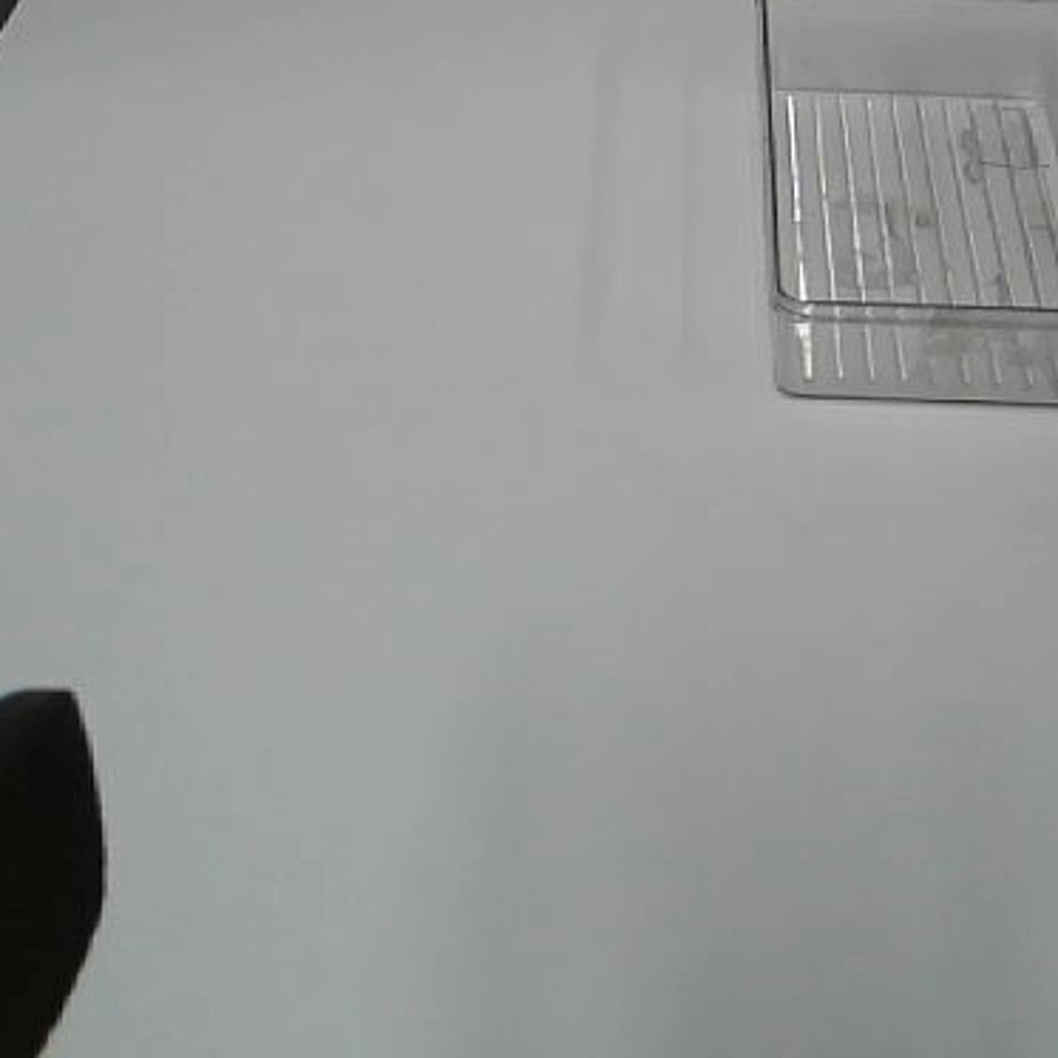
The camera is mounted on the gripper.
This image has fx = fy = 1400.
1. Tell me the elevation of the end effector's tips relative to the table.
24.0 cm
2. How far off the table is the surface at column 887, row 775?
0.0 cm
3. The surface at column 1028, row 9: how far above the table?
3.8 cm
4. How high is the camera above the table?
35.2 cm
